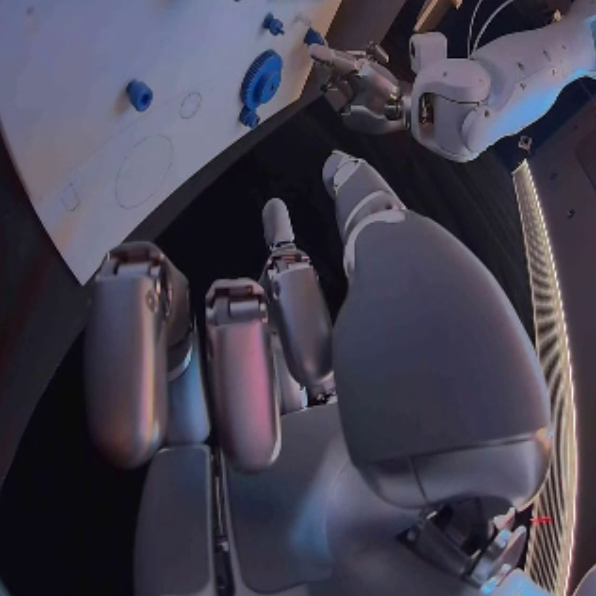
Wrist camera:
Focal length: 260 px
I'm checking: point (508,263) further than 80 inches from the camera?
nope
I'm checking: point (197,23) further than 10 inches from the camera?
nope
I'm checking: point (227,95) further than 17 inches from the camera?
nope
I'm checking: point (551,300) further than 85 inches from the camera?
nope
